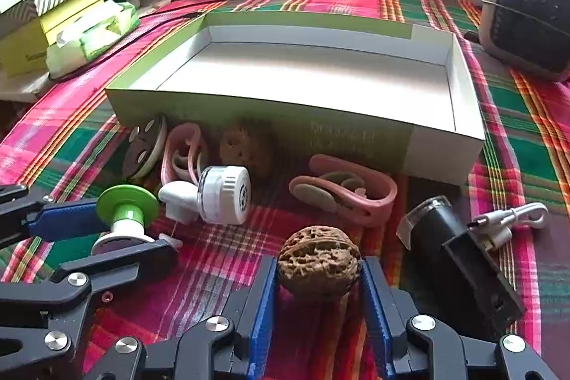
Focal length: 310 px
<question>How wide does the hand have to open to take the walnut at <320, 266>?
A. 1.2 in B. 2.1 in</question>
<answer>A</answer>
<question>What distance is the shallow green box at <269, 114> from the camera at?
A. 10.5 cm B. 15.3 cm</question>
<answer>B</answer>
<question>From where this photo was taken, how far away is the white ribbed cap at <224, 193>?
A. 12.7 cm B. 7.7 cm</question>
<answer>A</answer>
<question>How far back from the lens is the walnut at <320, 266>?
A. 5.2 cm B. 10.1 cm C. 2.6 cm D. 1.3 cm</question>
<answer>B</answer>
